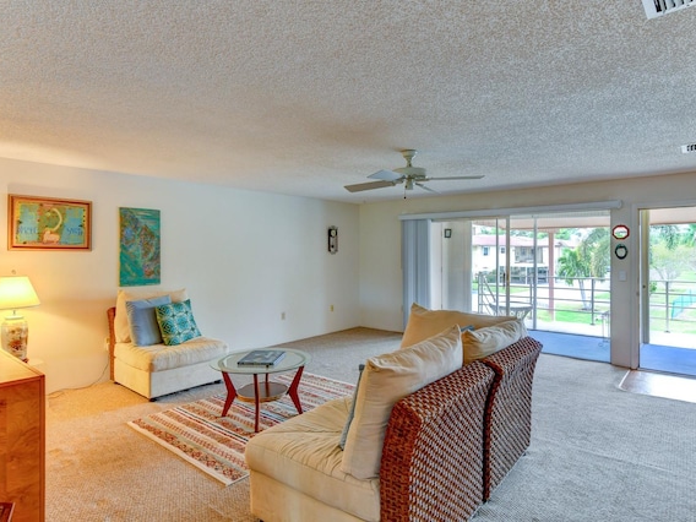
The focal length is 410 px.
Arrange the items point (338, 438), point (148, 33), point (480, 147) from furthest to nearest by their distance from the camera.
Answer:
1. point (480, 147)
2. point (338, 438)
3. point (148, 33)

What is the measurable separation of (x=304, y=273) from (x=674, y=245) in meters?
6.26

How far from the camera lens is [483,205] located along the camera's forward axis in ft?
20.0

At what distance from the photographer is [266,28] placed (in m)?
1.67

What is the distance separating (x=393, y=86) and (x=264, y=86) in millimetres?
710

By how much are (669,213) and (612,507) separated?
6.04 meters

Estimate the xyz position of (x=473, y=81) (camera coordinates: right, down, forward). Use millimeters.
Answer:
(675, -964, 2189)

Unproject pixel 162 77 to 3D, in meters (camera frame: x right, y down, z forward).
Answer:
(-0.95, -0.94, 2.12)

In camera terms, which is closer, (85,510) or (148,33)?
(148,33)

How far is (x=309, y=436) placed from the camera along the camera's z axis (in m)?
2.06

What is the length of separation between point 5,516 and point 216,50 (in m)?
2.03

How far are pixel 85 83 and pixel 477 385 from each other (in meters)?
2.58

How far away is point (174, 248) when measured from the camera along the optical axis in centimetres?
507

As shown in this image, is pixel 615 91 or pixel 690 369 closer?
pixel 615 91

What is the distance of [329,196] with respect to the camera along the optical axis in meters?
6.55

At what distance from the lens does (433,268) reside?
6811 millimetres

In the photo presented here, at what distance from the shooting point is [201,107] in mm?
2539

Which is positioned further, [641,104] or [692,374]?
[692,374]

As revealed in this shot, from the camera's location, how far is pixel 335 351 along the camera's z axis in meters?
5.76

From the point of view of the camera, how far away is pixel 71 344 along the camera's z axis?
4266 mm

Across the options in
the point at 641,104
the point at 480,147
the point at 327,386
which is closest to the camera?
the point at 641,104

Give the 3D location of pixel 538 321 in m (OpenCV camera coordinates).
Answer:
(3.66, 1.16, 7.81)

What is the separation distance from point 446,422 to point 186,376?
3.13m
